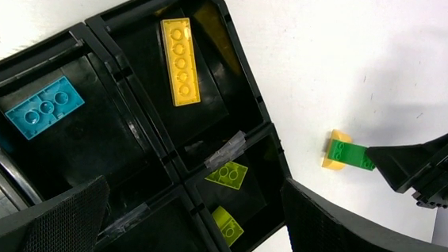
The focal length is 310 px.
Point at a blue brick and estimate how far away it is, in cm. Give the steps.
Pixel: (47, 107)
Endpoints: (17, 126), (74, 89)
Span in pixels = sqrt((74 - 17)^2 + (126 - 89)^2) = 68 px
Physical span ≈ 6.2 cm
Depth = focal length * physical span / span in pixels = 310 * 6.2 / 68 = 28.3 cm
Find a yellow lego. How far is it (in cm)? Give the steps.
Pixel: (176, 30)
Endpoints: (174, 19), (186, 104)
Span in pixels = sqrt((186 - 174)^2 + (104 - 19)^2) = 86 px
Physical span ≈ 9.4 cm
Depth = focal length * physical span / span in pixels = 310 * 9.4 / 86 = 33.9 cm
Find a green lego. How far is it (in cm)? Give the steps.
Pixel: (346, 153)
Endpoints: (350, 164), (355, 145)
Span in pixels = sqrt((355 - 350)^2 + (164 - 145)^2) = 20 px
Physical span ≈ 2.9 cm
Depth = focal length * physical span / span in pixels = 310 * 2.9 / 20 = 45.0 cm
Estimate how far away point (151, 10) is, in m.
0.299
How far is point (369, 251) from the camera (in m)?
0.070
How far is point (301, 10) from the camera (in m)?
0.427
